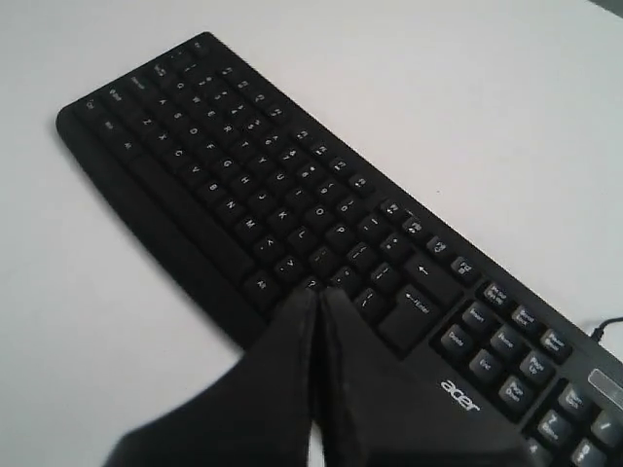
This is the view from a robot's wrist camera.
how far sideways is the keyboard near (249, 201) from the tool tip
=> Left by 3.9 cm.
Suppose you drive the end effector forward by 10 cm. Would you still come up short of the keyboard? (Y/N)
=> Y.
